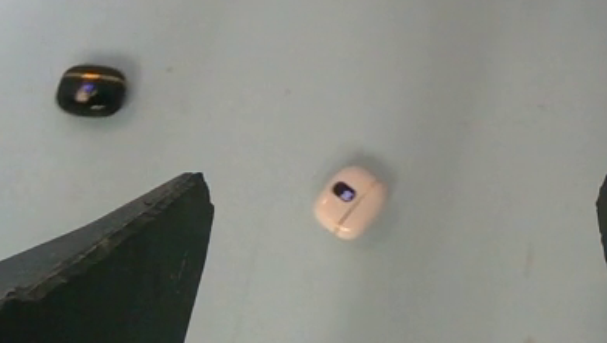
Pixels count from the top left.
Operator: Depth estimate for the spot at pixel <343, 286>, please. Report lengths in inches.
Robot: approximately 19.8 in
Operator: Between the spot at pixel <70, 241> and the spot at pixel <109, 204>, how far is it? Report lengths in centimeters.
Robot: approximately 45.0 cm
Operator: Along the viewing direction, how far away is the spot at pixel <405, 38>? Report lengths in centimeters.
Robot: approximately 58.6 cm
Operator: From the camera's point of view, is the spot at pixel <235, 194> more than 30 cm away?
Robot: yes
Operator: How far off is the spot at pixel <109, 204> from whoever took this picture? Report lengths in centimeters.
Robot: approximately 54.6 cm
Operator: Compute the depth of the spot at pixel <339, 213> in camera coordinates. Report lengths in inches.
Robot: approximately 19.7 in
